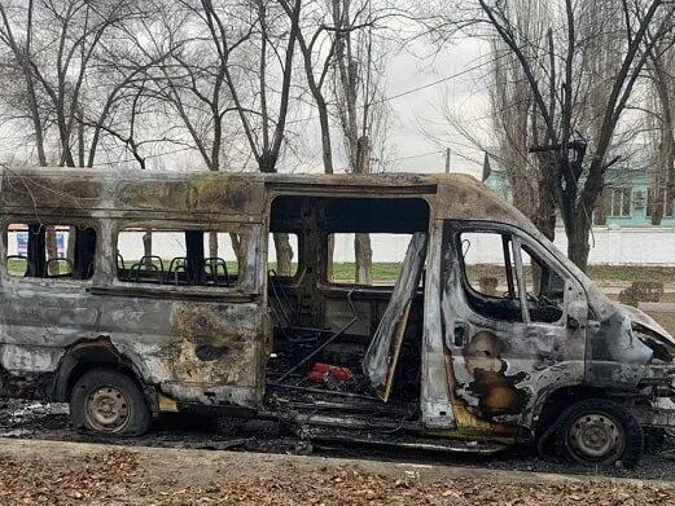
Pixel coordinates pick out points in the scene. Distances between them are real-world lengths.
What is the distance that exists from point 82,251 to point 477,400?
4149mm

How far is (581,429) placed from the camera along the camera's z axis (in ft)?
19.7

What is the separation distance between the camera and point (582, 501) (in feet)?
14.6

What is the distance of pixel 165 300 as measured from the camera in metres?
6.50

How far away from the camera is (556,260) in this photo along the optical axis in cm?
618

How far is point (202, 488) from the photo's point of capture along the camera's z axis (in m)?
4.68

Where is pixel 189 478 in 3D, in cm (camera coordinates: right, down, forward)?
(-105, 160, 491)

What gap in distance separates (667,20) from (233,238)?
322 inches

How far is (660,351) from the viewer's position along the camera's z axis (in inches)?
238

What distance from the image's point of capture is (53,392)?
6.70m

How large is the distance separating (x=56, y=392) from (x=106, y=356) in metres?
0.65

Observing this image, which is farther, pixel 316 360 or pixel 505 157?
pixel 505 157

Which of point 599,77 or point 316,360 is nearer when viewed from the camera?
point 316,360

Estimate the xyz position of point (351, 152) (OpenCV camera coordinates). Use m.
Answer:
(0.38, -2.75, 19.15)

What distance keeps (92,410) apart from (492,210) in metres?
4.24

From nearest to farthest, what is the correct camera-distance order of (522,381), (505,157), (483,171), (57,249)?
(522,381), (57,249), (505,157), (483,171)

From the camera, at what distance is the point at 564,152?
36.1ft

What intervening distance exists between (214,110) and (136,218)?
10642 mm

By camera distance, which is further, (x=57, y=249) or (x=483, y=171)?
(x=483, y=171)

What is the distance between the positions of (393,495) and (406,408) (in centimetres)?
212

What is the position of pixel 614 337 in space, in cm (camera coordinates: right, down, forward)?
(235, 71, 593)

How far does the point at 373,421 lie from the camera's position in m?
6.43

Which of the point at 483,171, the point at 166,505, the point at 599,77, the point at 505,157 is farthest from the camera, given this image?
the point at 483,171
